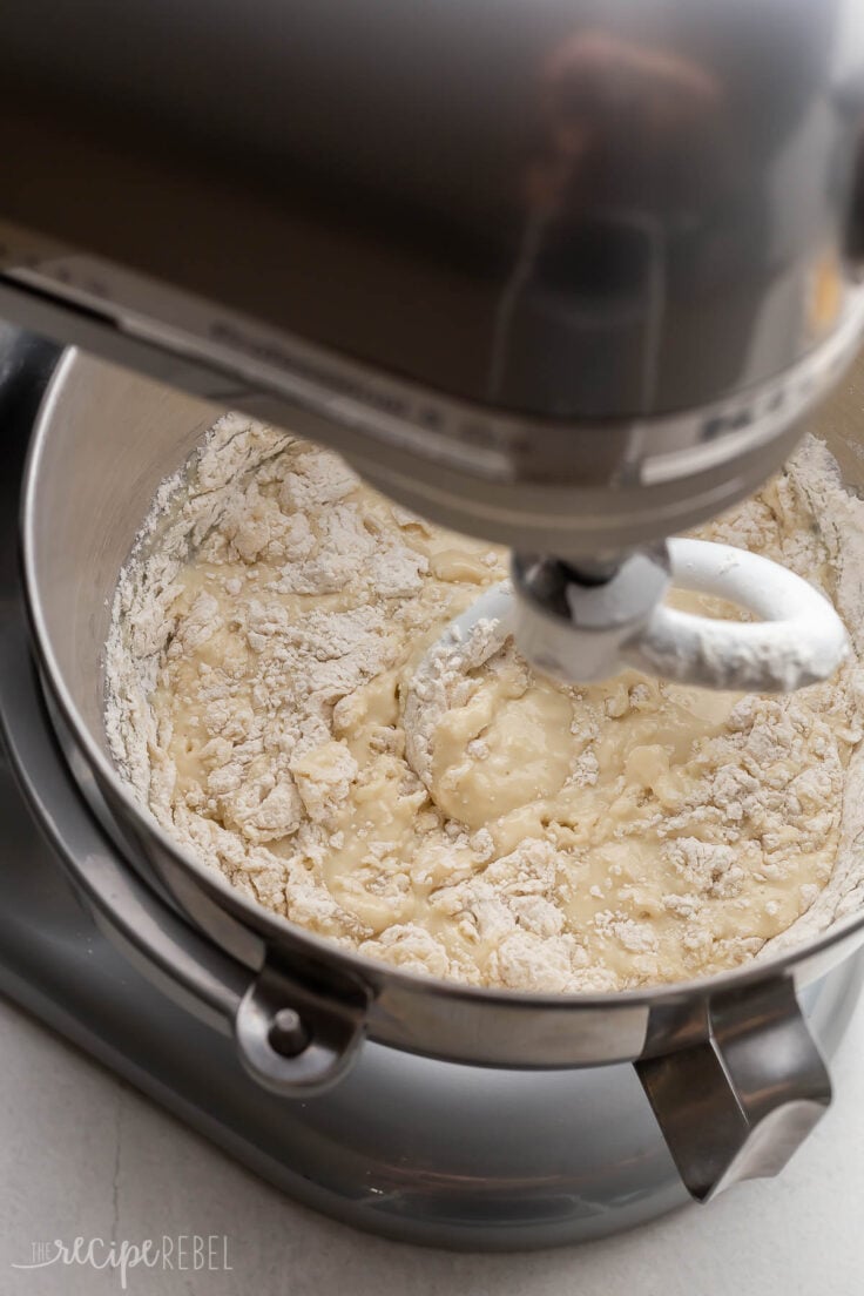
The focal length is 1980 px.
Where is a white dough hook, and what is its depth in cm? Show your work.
Pixel: (662, 628)
Edges: (449, 625), (845, 628)
Span in the image = sqrt((845 - 449)^2 + (628 - 625)^2) = 396 px
Real span: about 10.0 cm
Distance from the camera = focal length * real span / span in the image = 1980 * 10.0 / 396 = 50.0 cm
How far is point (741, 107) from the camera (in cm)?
38.7
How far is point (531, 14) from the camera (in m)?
0.390
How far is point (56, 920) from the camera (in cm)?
72.0
